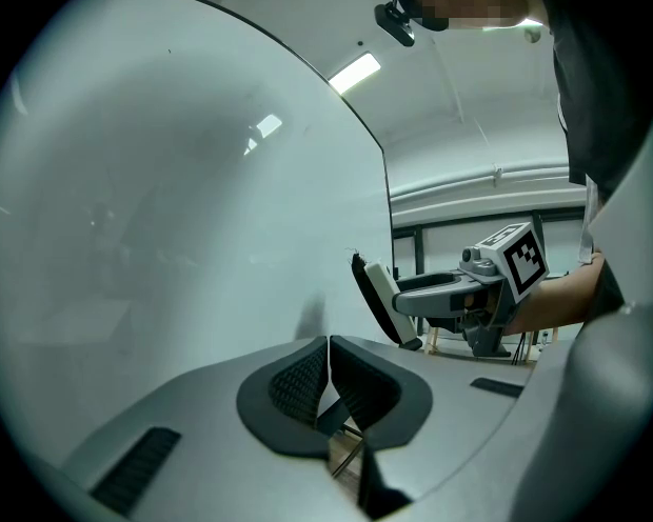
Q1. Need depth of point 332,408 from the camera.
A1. The camera is 29.3 centimeters from point 332,408.

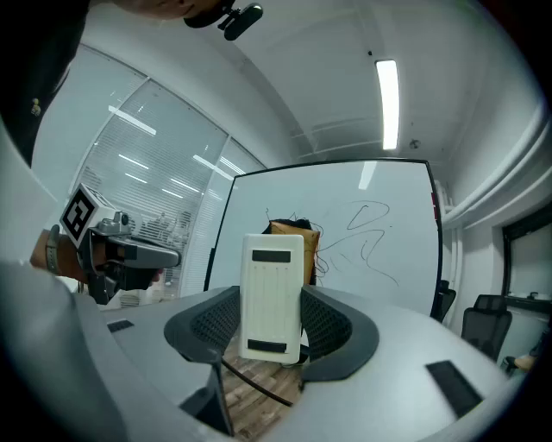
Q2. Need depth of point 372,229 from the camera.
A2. The camera is 44.3 centimeters from point 372,229.

